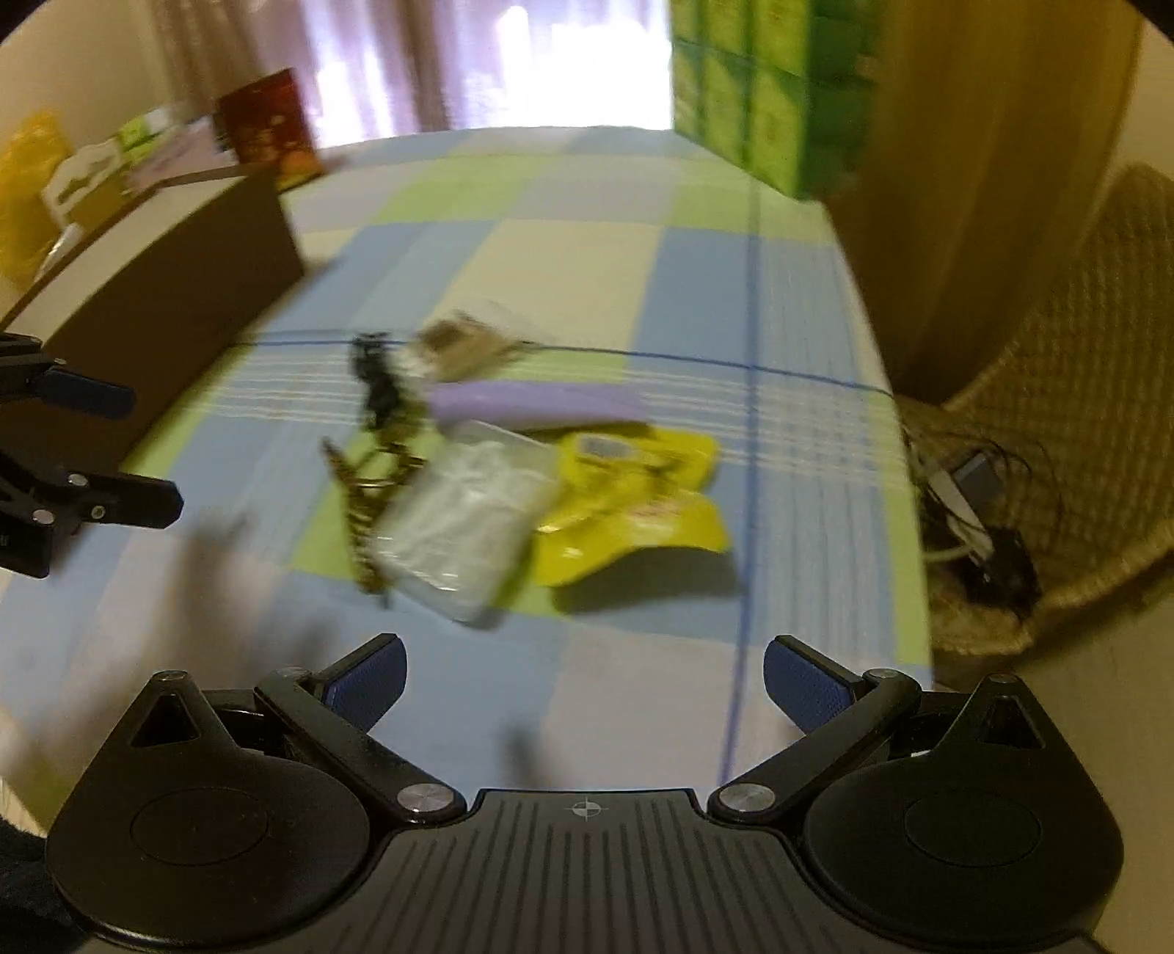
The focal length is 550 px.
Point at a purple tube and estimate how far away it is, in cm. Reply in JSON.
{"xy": [535, 404], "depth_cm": 28.6}
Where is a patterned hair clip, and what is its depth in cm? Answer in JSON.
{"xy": [366, 500], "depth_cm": 26.5}
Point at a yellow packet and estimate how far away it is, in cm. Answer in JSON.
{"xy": [638, 505], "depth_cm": 23.4}
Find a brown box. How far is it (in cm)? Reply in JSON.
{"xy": [169, 271], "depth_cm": 29.2}
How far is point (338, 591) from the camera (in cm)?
25.0
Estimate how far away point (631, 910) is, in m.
0.040
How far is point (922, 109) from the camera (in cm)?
46.1
